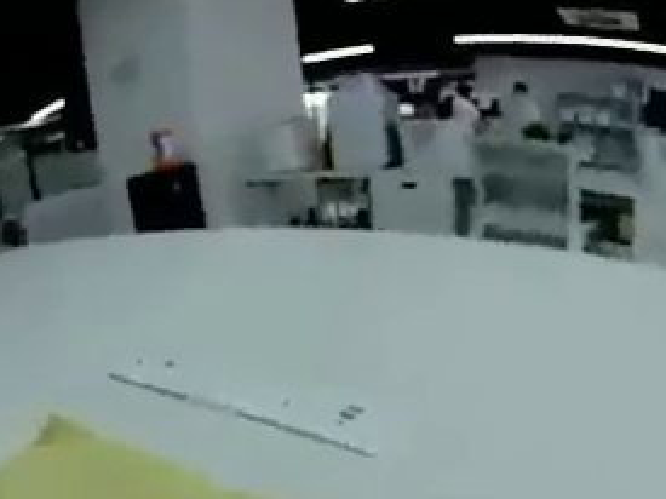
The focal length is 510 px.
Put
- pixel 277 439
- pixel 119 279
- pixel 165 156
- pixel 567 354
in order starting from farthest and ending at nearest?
1. pixel 165 156
2. pixel 119 279
3. pixel 567 354
4. pixel 277 439

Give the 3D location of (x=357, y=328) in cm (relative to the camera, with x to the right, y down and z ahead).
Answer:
(2.4, 7.7, 50.3)

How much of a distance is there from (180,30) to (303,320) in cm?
271.7

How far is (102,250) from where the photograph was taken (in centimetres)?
115.6

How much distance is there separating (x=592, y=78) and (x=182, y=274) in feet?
19.853

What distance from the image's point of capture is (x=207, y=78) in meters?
2.800

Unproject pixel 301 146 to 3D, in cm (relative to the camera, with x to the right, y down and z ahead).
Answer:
(-15.0, -53.7, 261.8)

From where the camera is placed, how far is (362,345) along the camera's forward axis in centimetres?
46.3

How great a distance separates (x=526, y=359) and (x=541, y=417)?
0.305 feet

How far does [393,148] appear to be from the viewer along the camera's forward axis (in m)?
2.430

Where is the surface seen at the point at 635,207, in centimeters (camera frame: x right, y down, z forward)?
(118.8, -26.0, 181.3)

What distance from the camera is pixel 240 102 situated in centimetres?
299.1

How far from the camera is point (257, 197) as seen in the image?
3036mm

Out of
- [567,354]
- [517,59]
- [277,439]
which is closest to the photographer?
[277,439]

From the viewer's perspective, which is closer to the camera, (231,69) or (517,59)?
(231,69)

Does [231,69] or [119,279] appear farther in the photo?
[231,69]

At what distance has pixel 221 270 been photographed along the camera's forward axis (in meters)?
0.788

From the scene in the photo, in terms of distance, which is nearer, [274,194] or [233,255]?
[233,255]

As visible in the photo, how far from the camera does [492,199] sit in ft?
6.796

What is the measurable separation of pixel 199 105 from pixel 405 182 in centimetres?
126.0

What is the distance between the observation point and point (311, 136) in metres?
2.670

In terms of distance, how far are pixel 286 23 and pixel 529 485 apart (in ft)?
11.515

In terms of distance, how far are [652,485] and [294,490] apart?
220mm
